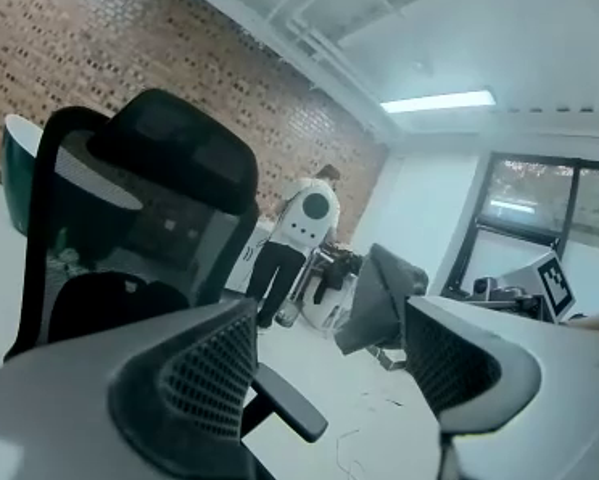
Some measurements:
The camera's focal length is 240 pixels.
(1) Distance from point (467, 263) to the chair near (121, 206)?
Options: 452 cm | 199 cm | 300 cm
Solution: 300 cm
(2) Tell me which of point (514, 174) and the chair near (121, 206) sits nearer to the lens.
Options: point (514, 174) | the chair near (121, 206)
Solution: the chair near (121, 206)
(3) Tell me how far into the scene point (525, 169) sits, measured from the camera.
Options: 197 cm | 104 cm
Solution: 197 cm
